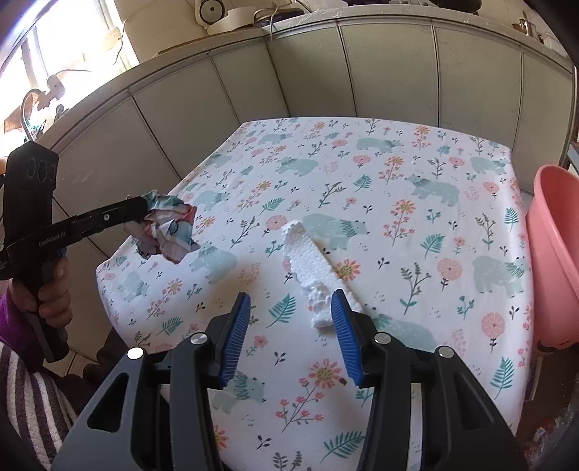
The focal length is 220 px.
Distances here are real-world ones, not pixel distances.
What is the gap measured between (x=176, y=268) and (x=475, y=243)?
309mm

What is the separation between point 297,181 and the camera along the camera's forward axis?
0.272m

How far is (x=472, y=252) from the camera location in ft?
0.483

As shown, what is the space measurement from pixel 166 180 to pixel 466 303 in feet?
2.601

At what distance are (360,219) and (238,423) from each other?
0.203 meters

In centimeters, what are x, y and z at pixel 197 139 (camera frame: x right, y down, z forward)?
(-33.5, -36.1, 70.0)

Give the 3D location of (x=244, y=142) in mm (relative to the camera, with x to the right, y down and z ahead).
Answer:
(-89, -189, 403)

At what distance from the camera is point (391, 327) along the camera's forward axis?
13.6 centimetres

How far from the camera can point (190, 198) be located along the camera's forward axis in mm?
324

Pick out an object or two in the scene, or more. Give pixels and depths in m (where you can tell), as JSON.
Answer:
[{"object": "pink plastic bucket", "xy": [553, 253]}, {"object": "floral tablecloth", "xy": [398, 202], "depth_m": 0.207}]

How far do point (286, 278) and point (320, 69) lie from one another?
3.388 ft

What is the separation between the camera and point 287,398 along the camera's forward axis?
0.120 metres

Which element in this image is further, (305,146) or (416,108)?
(416,108)

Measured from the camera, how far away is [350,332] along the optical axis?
0.081 metres

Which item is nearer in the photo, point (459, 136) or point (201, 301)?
point (201, 301)

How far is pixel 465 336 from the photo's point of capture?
0.110 metres

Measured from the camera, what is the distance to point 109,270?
26.3 cm

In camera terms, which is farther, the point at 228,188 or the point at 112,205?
the point at 228,188
